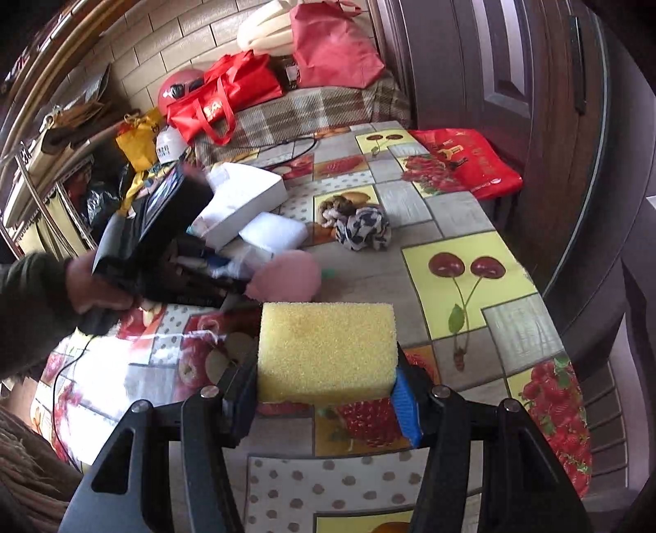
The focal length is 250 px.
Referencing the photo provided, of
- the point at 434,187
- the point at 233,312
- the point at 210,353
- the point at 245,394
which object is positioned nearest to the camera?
the point at 245,394

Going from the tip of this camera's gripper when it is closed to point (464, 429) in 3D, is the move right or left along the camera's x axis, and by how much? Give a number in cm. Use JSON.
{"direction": "right", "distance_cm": 3.8}

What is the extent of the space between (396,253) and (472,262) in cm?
8.5

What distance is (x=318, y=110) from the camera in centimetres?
64.3

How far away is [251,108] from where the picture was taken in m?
0.645

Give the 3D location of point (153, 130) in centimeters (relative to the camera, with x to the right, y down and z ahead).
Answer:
(-73.6, -62.9, 74.9)

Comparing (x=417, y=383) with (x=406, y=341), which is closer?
(x=417, y=383)

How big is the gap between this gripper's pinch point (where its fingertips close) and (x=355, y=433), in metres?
0.088

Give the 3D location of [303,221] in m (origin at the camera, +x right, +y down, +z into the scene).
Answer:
(-0.032, -0.081, 0.354)

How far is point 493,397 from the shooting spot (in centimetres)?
14.5

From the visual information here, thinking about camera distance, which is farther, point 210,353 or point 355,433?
point 210,353

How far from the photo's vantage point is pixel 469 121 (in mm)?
593

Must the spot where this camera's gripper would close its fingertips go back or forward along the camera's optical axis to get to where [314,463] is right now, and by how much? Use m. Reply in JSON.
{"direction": "forward", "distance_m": 0.022}

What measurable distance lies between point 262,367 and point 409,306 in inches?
6.54

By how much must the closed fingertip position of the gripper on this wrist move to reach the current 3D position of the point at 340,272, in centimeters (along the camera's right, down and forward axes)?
(1.5, -4.3, 14.4)

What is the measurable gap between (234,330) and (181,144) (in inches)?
36.40

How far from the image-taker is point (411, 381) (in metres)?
0.082

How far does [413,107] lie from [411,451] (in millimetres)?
838

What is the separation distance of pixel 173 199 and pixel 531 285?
0.319m

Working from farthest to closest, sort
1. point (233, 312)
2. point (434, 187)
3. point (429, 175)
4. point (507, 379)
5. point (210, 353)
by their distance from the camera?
point (429, 175) > point (434, 187) > point (233, 312) > point (210, 353) > point (507, 379)

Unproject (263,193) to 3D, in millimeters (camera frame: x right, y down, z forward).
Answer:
(-94, -126, 358)

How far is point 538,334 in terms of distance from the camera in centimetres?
16.0

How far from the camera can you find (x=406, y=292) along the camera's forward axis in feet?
0.767

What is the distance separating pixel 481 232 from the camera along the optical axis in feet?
0.839

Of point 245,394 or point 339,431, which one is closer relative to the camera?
point 245,394

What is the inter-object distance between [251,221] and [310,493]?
0.334 m

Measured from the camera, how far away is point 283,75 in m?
0.684
